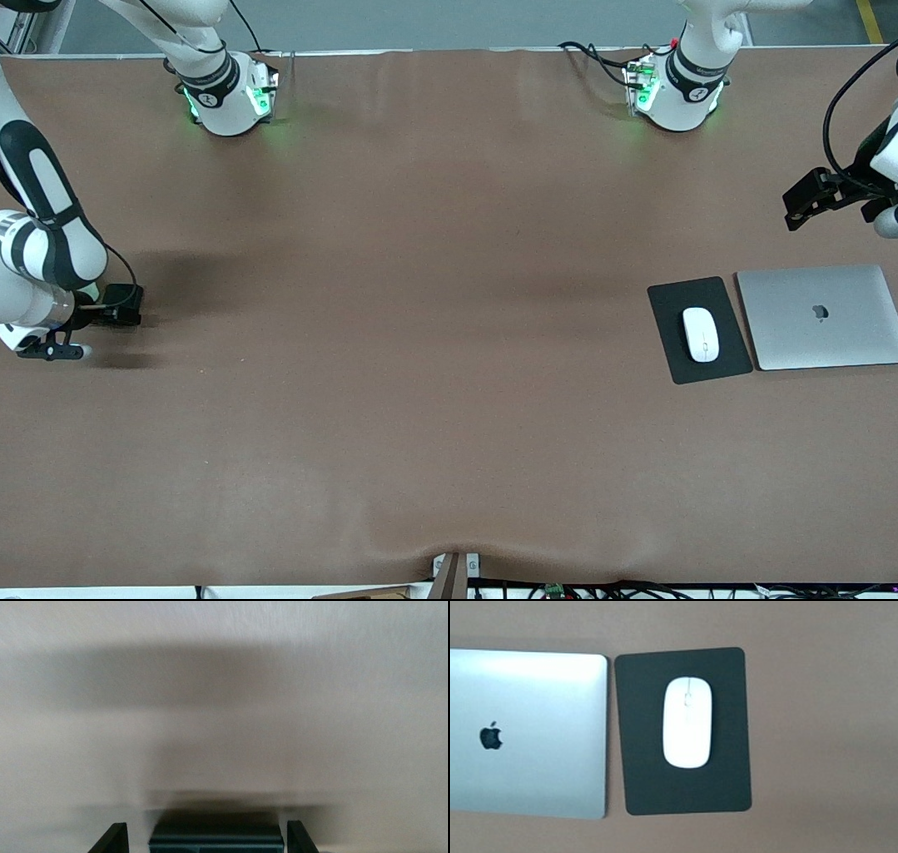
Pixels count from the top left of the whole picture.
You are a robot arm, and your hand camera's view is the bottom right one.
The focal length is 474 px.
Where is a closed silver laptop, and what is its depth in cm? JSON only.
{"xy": [493, 731], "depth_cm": 60.3}
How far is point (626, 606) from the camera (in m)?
0.584
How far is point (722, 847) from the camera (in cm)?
61.6
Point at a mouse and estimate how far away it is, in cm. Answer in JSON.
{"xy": [687, 720], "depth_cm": 57.6}
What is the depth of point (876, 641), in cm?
57.4
